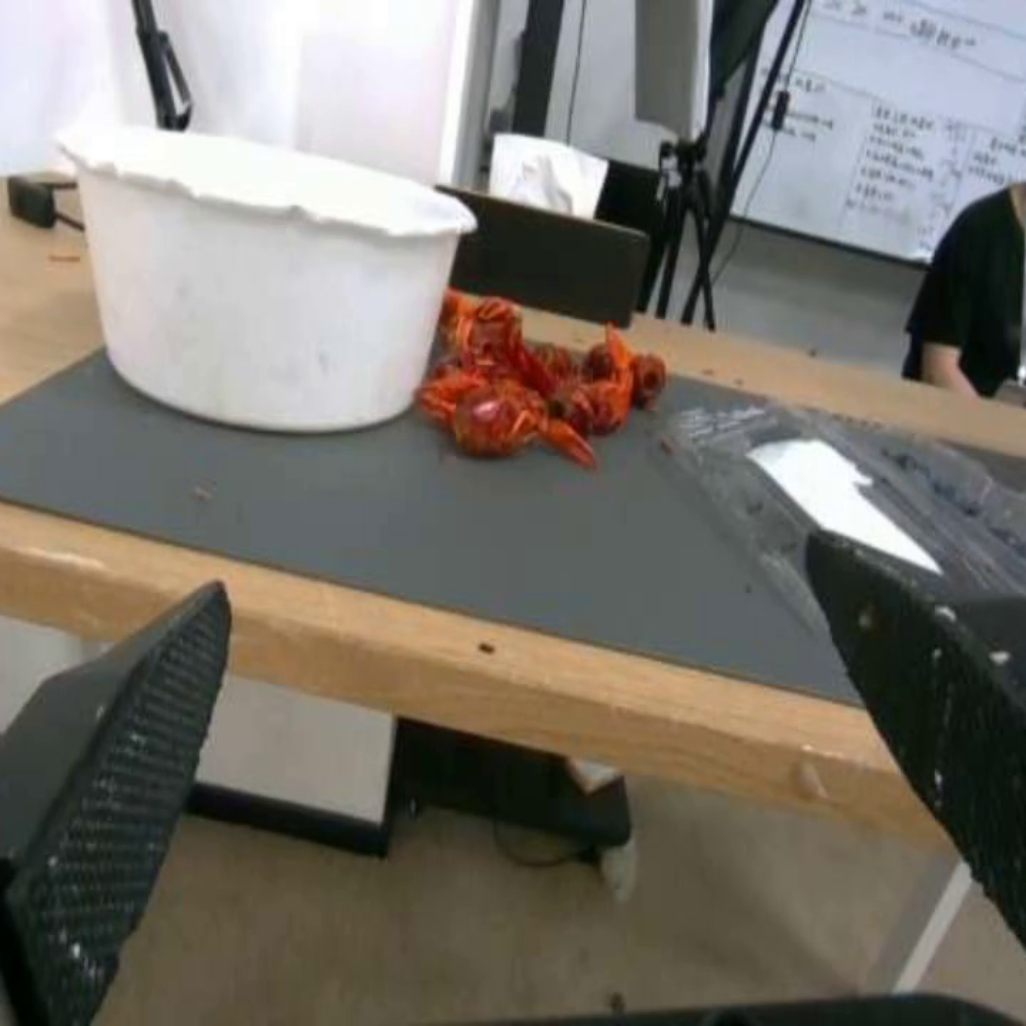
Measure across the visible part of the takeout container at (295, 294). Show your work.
Physical span: about 18.2 cm
Opposite edges: (90, 250), (435, 324)
Span in pixels = sqrt((435 - 90)^2 + (324 - 250)^2) = 353 px
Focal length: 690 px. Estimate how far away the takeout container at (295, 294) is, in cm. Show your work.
Depth = focal length * physical span / span in pixels = 690 * 18.2 / 353 = 35.6 cm
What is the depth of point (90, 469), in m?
0.30
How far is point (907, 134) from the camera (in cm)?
248.6
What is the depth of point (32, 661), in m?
1.18
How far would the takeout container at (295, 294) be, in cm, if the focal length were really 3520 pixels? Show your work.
Depth = focal length * physical span / span in pixels = 3520 * 18.2 / 353 = 181.5 cm
